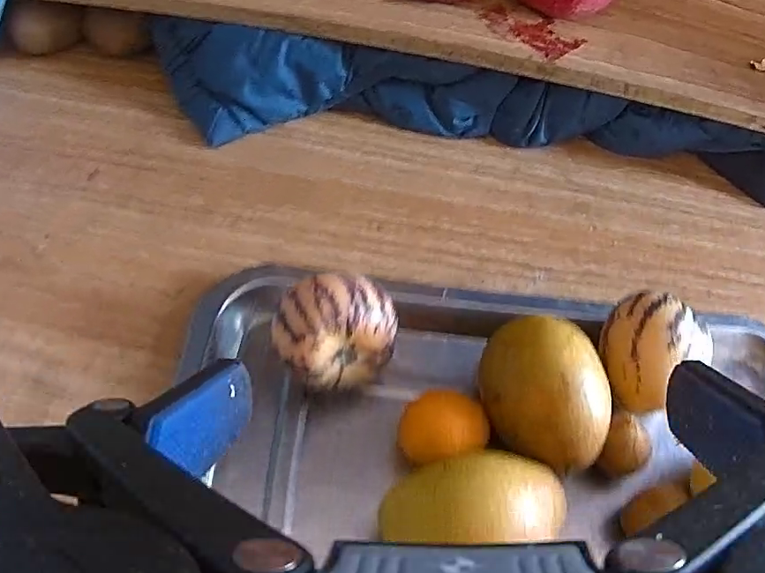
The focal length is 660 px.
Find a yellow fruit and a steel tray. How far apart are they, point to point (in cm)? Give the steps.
Yellow fruit: at (543, 390), depth ≈ 24.2 cm
Steel tray: at (313, 465), depth ≈ 24.8 cm
Difference in the image plane ≈ 9.9 cm
Depth difference = 24.8 − 24.2 = 0.6 cm
Total distance = √(difference in the image plane² + depth difference²) = √(9.9² + 0.6²) = 9.9 cm
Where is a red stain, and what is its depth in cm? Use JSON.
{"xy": [539, 35], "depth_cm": 38.8}
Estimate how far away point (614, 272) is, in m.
0.357
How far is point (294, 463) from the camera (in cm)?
24.7
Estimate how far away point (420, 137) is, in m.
0.406
